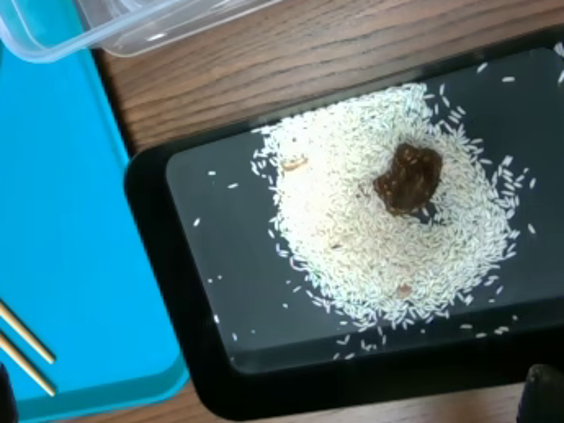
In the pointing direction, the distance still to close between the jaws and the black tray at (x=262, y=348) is 22.2 cm.
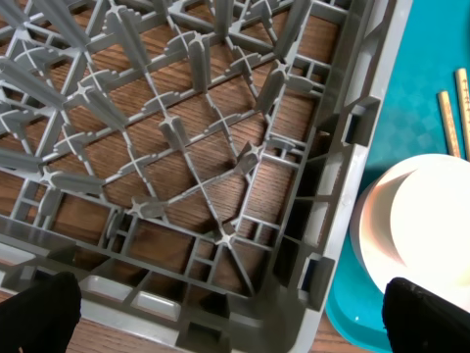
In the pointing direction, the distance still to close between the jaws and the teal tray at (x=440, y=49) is 24.3 cm.
